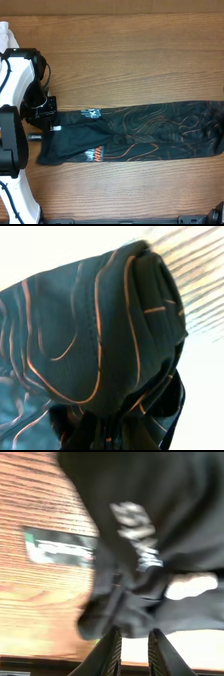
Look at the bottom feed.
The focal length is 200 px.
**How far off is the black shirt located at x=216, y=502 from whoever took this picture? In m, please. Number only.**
0.104

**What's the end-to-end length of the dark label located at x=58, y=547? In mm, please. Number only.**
43

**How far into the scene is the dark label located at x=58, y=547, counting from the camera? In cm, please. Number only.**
13.4

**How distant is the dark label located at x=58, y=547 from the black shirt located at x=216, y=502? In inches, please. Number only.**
4.0

